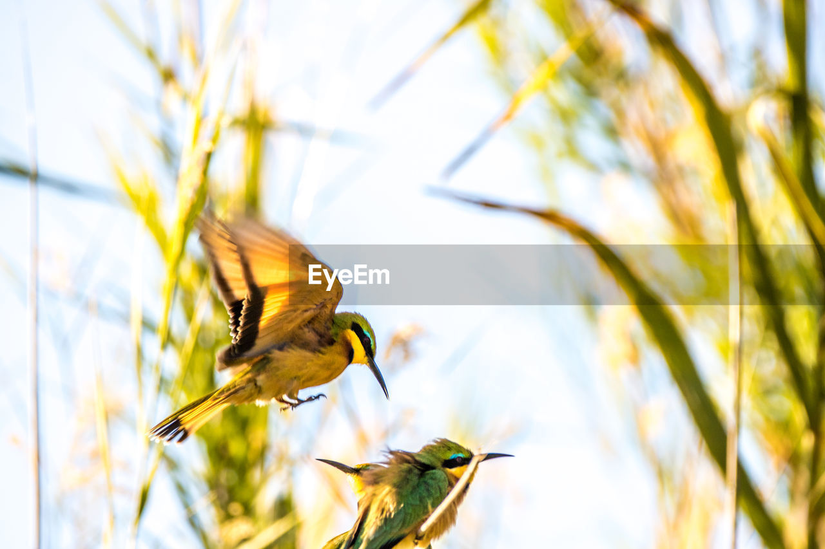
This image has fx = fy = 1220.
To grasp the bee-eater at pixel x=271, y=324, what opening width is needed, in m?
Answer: roughly 0.110m
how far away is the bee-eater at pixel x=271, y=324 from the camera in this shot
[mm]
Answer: roughly 763mm
